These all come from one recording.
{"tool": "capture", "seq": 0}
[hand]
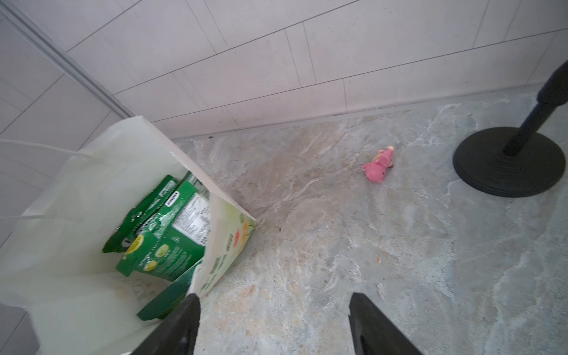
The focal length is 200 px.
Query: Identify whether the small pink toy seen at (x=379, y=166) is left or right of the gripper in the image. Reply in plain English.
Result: Hmm, right.
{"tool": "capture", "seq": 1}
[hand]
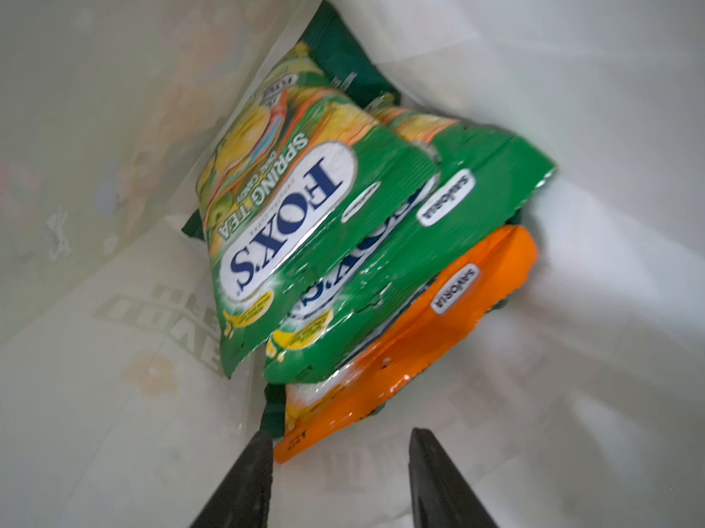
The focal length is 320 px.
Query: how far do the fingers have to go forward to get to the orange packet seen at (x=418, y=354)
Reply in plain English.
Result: 4.9 cm.
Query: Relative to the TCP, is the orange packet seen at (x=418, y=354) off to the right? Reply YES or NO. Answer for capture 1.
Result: YES
